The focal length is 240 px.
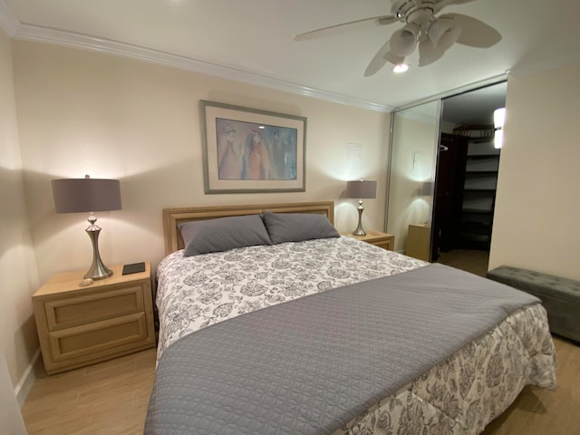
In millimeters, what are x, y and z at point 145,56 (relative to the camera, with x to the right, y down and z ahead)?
(-1242, -1382, 2104)

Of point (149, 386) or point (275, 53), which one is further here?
point (275, 53)

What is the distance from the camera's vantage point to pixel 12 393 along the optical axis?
2.95 feet

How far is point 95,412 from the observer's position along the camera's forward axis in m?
1.44

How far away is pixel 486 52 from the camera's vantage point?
82.0 inches

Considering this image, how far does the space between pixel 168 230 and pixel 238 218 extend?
67cm

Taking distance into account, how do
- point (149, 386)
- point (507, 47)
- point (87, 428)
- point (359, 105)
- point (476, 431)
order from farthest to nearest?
point (359, 105) → point (507, 47) → point (149, 386) → point (87, 428) → point (476, 431)

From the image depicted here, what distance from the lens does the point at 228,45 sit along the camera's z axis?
2023 millimetres

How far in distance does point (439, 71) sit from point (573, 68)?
40.5 inches

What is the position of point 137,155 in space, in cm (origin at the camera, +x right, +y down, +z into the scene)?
(-135, -55, 217)

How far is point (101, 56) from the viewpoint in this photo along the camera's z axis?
6.48 feet

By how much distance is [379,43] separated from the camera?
194 centimetres

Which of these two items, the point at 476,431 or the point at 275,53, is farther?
the point at 275,53

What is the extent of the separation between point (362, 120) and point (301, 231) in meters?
1.99

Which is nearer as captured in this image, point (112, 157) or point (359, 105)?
point (112, 157)

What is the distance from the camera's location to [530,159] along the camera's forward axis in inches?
94.5

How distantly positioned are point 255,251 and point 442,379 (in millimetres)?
1542

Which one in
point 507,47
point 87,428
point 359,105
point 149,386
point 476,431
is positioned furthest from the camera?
point 359,105

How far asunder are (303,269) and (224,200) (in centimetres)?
129

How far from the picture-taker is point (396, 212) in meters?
3.78

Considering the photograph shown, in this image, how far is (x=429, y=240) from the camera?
3363 mm

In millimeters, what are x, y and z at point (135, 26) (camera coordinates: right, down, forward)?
(-1119, -1382, 1774)

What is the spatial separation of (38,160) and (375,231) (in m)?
3.75
